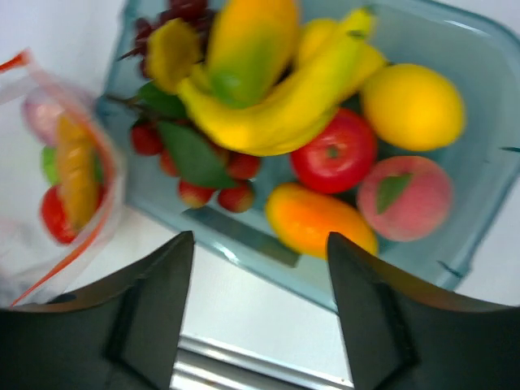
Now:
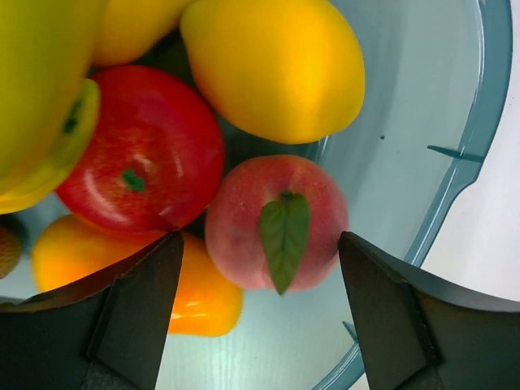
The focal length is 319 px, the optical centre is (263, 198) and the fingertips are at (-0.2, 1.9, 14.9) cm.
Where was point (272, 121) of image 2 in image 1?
[405, 135]
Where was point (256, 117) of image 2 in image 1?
[396, 133]
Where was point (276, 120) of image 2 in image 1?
[407, 135]
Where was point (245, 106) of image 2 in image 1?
[391, 127]
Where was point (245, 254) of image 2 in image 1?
[371, 198]
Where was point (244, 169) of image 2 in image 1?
[387, 160]
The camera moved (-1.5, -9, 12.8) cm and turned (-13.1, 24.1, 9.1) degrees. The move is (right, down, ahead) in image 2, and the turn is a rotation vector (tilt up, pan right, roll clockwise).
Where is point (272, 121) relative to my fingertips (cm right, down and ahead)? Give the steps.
In image 1: (405, 135)
Lens distortion: small
Without the rotation = (405, 135) rotated by (13.1, -24.1, -9.1) degrees = (250, 51)
Disparity in y = 51 - 121 = -70 px
Pixels from centre = 51 - 198 = -147 px
Depth = (focal length · move down - pixels from centre · move ahead) / disparity = (319 · (-9) - (-147) · 12.8) / (-70) = (-2871 - (-1881.6)) / (-70) = -989.4 / (-70) = 14.1 cm
Right of the camera = (x - centre x) · depth / focal length = (272 - 263) · 14.1 / 319 = 0.4 cm
Down from the camera = (y - centre y) · depth / focal length = (121 - 198) · 14.1 / 319 = -3.4 cm
Offset = (right, down, depth) - fingertips = (0.4, -3.4, 14.1) - (-0.2, 1.9, 14.9) = (0.6, -5.3, -0.8) cm
If I closed now, would that point be between the fingertips? no
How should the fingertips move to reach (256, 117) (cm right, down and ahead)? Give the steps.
In image 1: (396, 133)
Lens distortion: small
Without the rotation = (396, 133) rotated by (13.1, -24.1, -9.1) degrees = (242, 49)
Disparity in y = 49 - 117 = -68 px
Pixels from centre = 49 - 198 = -149 px
Depth = (focal length · move down - pixels from centre · move ahead) / disparity = (319 · (-9) - (-149) · 12.8) / (-68) = (-2871 - (-1907.2)) / (-68) = -963.8 / (-68) = 14.2 cm
Right of the camera = (x - centre x) · depth / focal length = (256 - 263) · 14.2 / 319 = -0.3 cm
Down from the camera = (y - centre y) · depth / focal length = (117 - 198) · 14.2 / 319 = -3.6 cm
Offset = (right, down, depth) - fingertips = (-0.3, -3.6, 14.2) - (-0.2, 1.9, 14.9) = (-0.1, -5.5, -0.7) cm
If I closed now, would that point be between the fingertips? no
